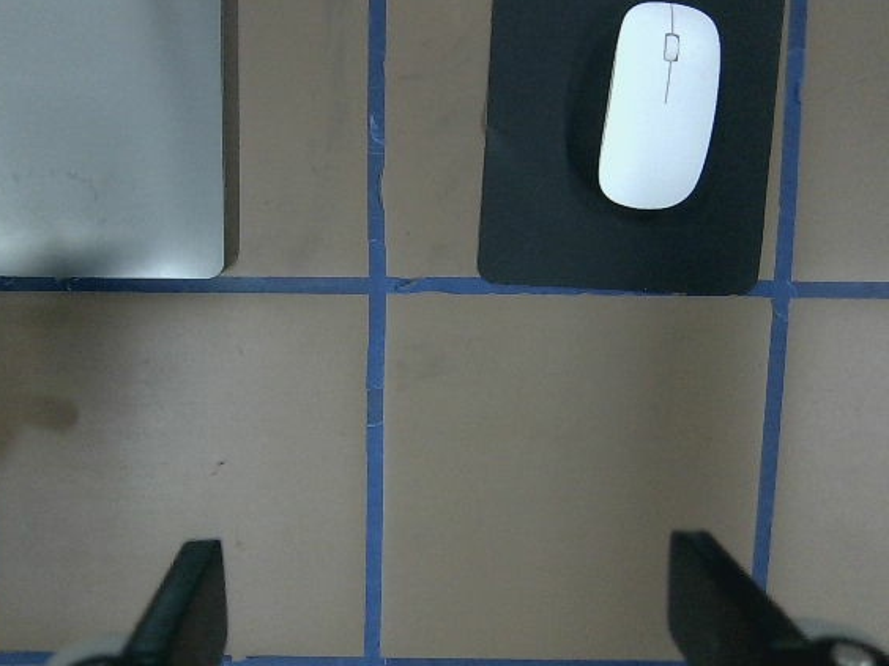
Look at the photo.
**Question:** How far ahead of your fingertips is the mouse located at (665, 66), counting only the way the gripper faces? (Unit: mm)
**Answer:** 252 mm.

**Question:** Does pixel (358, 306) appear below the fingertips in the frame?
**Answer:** No.

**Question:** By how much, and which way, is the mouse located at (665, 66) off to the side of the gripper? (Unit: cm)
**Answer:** Something like 13.7 cm right.

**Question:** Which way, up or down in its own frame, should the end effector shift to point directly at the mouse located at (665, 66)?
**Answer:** Shift up.

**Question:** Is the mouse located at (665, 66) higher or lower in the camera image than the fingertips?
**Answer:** In the camera image, the mouse located at (665, 66) appears higher than the fingertips.

